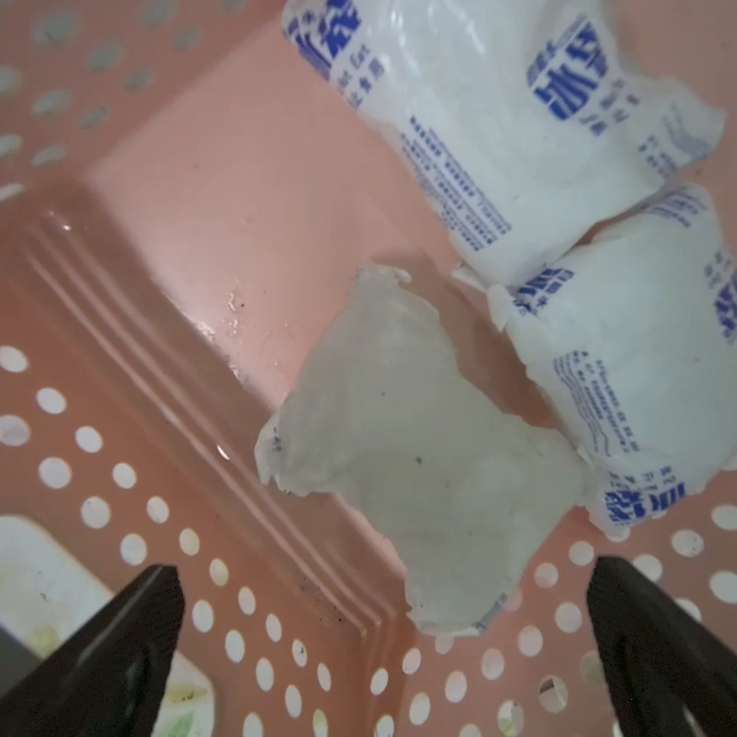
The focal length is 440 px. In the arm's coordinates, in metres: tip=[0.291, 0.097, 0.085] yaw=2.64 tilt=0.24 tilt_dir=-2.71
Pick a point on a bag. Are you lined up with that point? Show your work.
Bag: at (460, 41)
Where the gripper would land: (370, 505)
Offset right in the image ≈ 0.021 m
Offset up in the image ≈ 0.106 m
Image right, in the arm's axes = (cos(yaw), sin(yaw)) = (cos(2.64), sin(2.64)) = (-0.877, 0.481)
Image up, in the arm's axes = (-sin(yaw), cos(yaw)) = (-0.481, -0.877)
Move = offset right · image right + offset up · image up = 0.021 · (-0.877, 0.481) + 0.106 · (-0.481, -0.877) = (-0.069, -0.083) m
Goal = tip + move = (0.291, 0.097) + (-0.069, -0.083) = (0.222, 0.014) m
Length of the move = √((-0.069)² + (-0.083)²) = 0.108 m
Lined up (within 0.02 m)? 0.108 ≥ 0.02, so no
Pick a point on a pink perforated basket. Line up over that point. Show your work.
Pink perforated basket: at (64, 167)
Where the gripper would land: (370, 505)
Offset right in the image ≈ -0.081 m
Offset up in the image ≈ 0.082 m
Image right, in the arm's axes = (cos(yaw), sin(yaw)) = (cos(2.64), sin(2.64)) = (-0.877, 0.481)
Image up, in the arm's axes = (-sin(yaw), cos(yaw)) = (-0.481, -0.877)
Move = offset right · image right + offset up · image up = -0.081 · (-0.877, 0.481) + 0.082 · (-0.481, -0.877) = (0.032, -0.111) m
Goal = tip + move = (0.291, 0.097) + (0.032, -0.111) = (0.323, -0.014) m
Length of the move = √(0.032² + (-0.111)²) = 0.116 m
Lined up already (within 0.02 m)? 0.116 ≥ 0.02, so no
